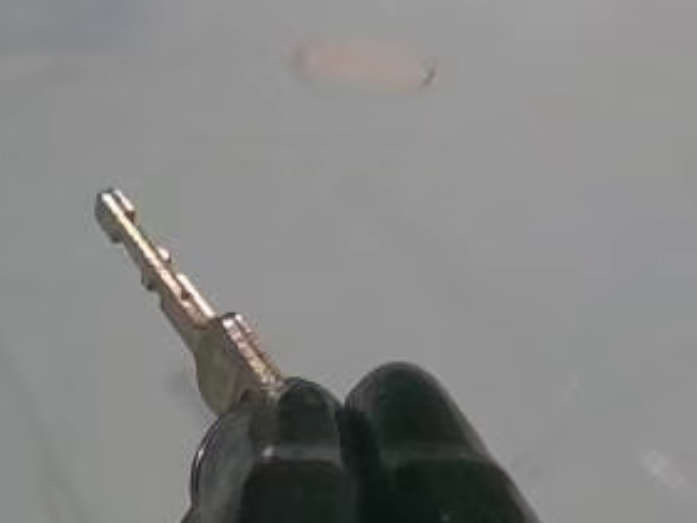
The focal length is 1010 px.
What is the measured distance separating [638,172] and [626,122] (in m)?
0.035

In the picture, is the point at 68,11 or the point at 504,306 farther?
the point at 68,11

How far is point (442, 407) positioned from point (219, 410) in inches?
1.87

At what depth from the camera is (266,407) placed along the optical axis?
0.294 ft

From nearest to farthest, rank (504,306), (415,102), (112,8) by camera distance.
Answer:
(504,306), (415,102), (112,8)

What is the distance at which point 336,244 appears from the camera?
262 mm

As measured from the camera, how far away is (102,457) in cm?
18.7

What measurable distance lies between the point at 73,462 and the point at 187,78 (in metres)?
0.188

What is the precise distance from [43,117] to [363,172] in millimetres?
101

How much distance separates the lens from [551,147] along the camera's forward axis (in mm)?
324

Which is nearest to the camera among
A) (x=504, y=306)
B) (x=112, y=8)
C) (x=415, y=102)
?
(x=504, y=306)

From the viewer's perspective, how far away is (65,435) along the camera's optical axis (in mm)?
191

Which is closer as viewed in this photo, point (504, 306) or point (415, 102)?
point (504, 306)

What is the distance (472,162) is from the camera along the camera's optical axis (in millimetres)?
310

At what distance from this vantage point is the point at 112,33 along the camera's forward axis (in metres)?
0.372

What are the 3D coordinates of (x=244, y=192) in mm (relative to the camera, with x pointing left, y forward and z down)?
(30, 280, -19)

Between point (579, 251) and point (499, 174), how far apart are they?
0.141 feet

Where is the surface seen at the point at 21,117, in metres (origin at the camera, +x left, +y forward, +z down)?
(0.102, 0.307, -0.044)

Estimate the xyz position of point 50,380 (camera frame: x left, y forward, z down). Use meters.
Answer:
(0.063, 0.204, 0.025)

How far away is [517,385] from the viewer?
8.71 inches

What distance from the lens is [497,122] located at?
1.103 ft

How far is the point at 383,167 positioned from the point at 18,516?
0.164 m
